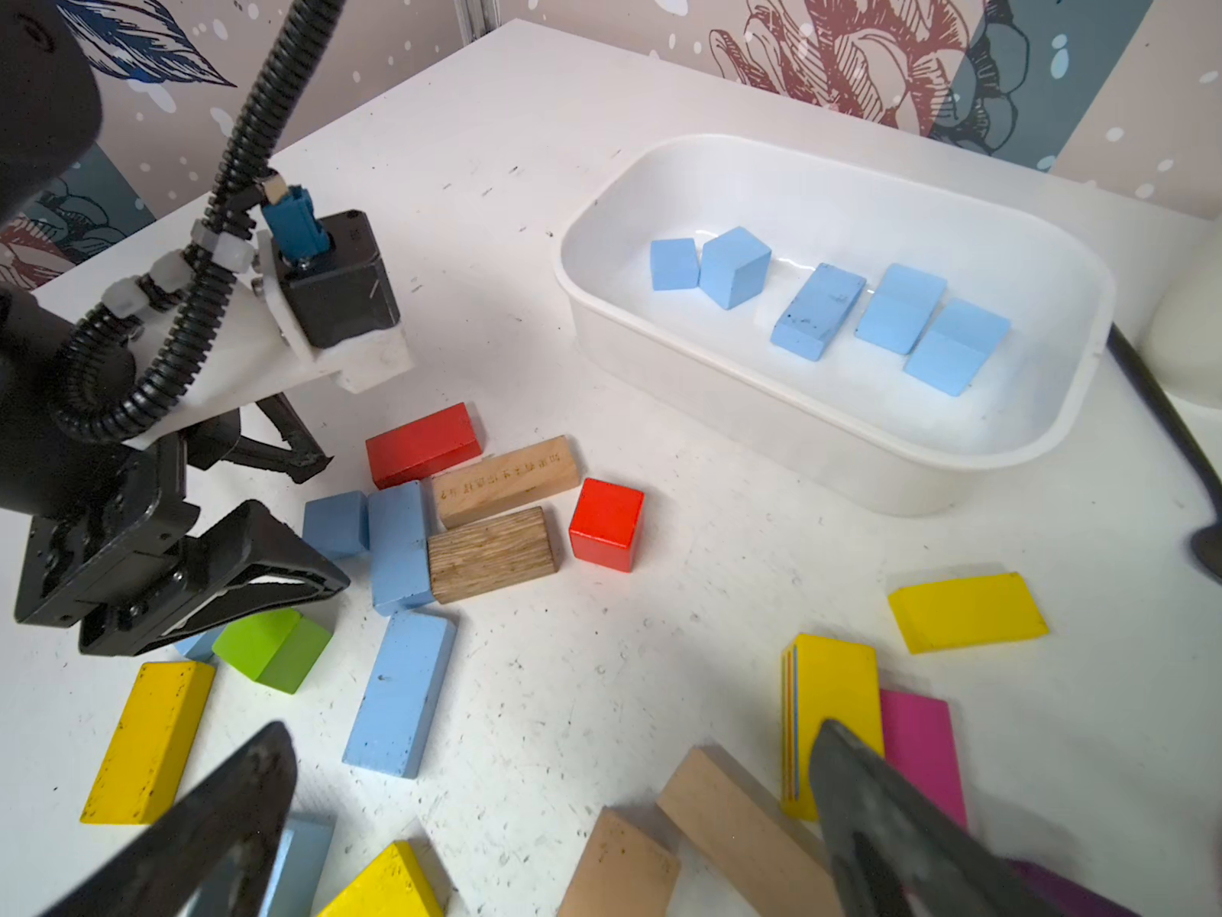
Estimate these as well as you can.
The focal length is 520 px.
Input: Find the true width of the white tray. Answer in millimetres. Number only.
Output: 169
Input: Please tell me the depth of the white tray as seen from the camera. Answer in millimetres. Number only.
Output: 244
